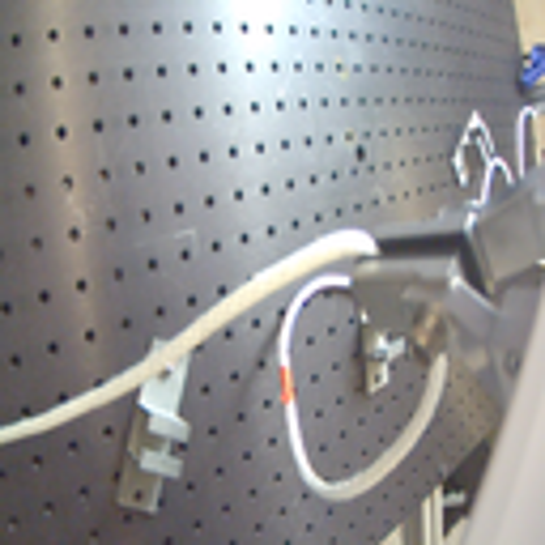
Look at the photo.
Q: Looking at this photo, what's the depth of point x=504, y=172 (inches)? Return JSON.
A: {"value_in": 23.0}
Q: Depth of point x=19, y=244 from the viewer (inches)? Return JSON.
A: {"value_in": 9.4}
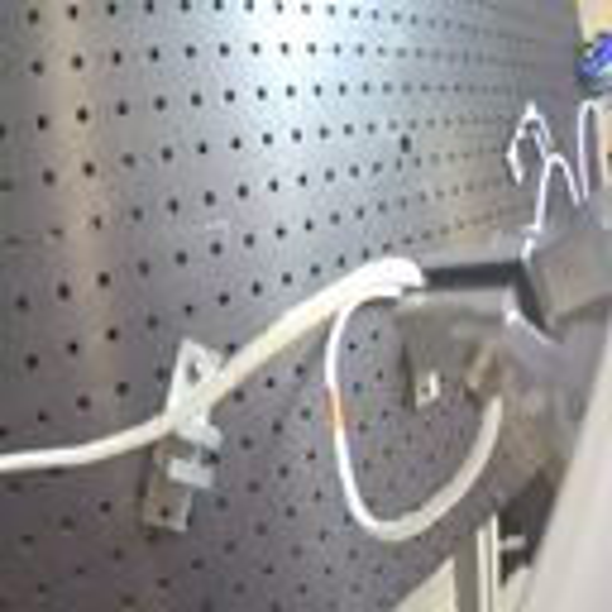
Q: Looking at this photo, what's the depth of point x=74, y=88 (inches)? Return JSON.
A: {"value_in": 10.2}
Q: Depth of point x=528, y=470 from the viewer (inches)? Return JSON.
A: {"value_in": 21.5}
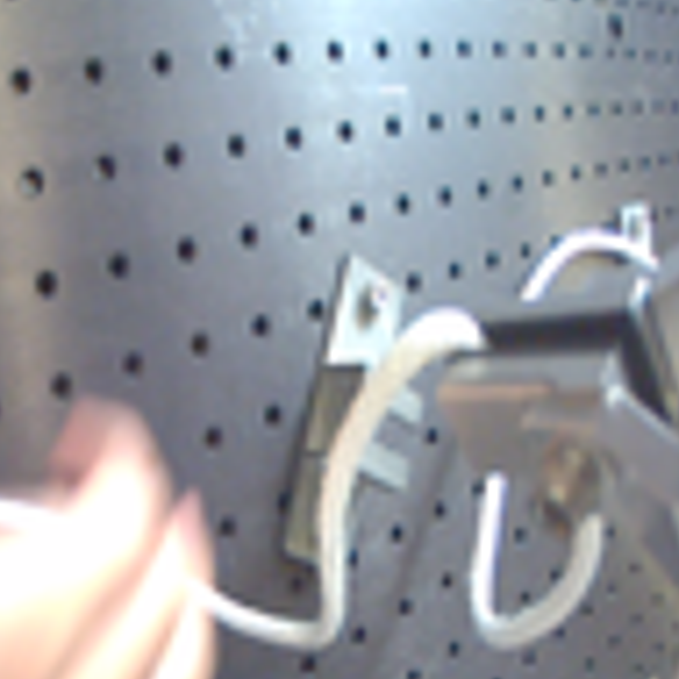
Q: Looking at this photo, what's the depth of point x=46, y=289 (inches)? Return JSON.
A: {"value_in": 9.3}
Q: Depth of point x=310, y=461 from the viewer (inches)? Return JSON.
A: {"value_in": 10.7}
